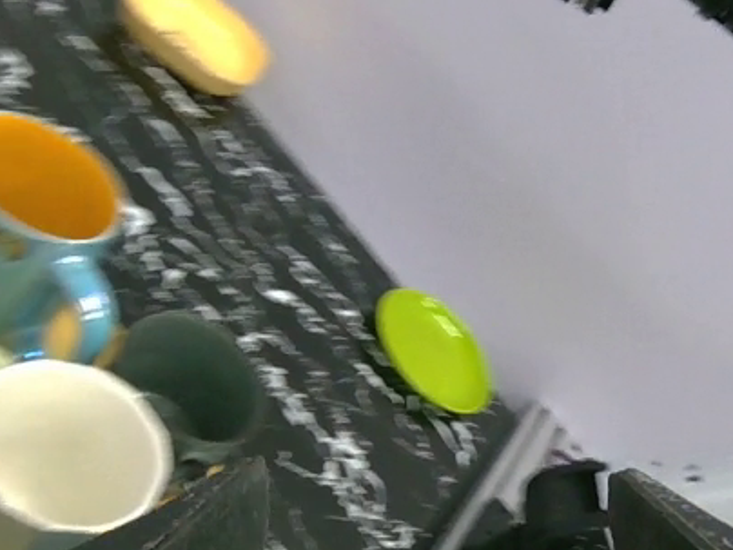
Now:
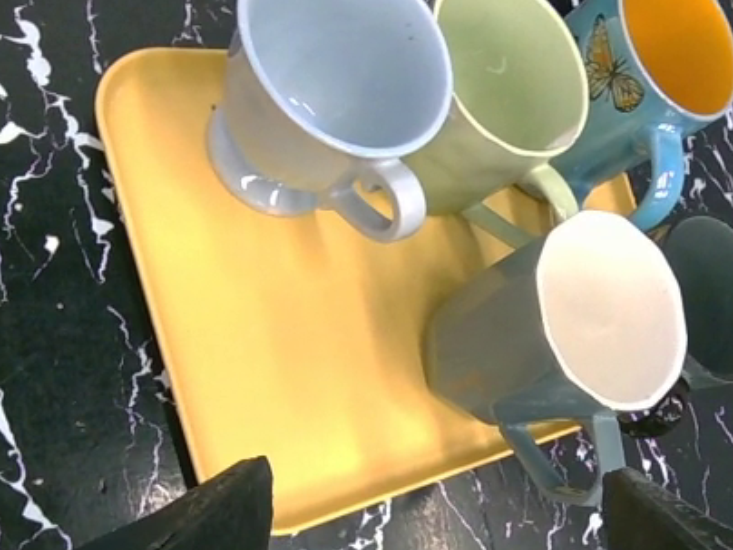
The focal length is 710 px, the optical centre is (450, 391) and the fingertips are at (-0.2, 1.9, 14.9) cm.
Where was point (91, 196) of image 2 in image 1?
out of view
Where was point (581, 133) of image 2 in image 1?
out of view
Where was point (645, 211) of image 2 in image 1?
[86, 336]
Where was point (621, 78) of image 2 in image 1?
out of view
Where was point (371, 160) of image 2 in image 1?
out of view
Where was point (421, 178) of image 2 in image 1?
out of view
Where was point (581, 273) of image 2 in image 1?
[20, 428]
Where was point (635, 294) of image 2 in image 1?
[92, 420]
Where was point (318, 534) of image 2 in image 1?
out of view
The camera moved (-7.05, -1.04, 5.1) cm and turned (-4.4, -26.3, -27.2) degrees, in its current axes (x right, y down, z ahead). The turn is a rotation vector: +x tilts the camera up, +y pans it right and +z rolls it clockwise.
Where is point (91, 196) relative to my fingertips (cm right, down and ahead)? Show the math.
In image 1: out of view, so can't triangulate
Depth by eye ≈ 29.6 cm
Right of the camera ≈ -15.1 cm
Down from the camera ≈ -8.2 cm
Offset = (right, down, depth) − fingertips = (-15.1, -8.2, 29.6) − (-0.2, 1.9, 14.9) = (-14.9, -10.1, 14.7) cm
Is that point where the fingertips would close? no
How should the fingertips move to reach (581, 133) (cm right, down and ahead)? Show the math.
In image 1: out of view, so can't triangulate
Depth by eye ≈ 35.6 cm
Right of the camera = (x − centre x) × depth ÷ focal length = (581 − 450) × 35.6 ÷ 710 = 6.6 cm
Down from the camera = (y − centre y) × depth ÷ focal length = (133 − 391) × 35.6 ÷ 710 = -12.9 cm
Offset = (right, down, depth) − fingertips = (6.6, -12.9, 35.6) − (-0.2, 1.9, 14.9) = (6.8, -14.8, 20.7) cm
Is that point where the fingertips would close? no
